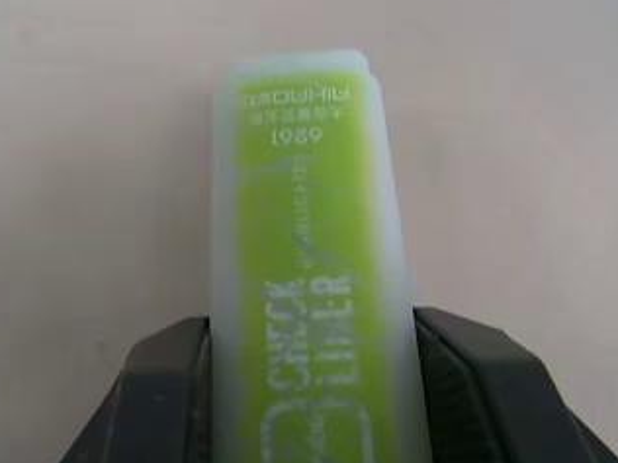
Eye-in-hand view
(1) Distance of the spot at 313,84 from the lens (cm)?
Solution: around 11.2 cm
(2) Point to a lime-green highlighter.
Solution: 309,301
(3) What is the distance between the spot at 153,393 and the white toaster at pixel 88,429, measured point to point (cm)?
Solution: I can't see the white toaster here.
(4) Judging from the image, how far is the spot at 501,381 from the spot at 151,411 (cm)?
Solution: around 3.2 cm
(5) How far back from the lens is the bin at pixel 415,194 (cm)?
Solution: This photo doesn't show any bin.
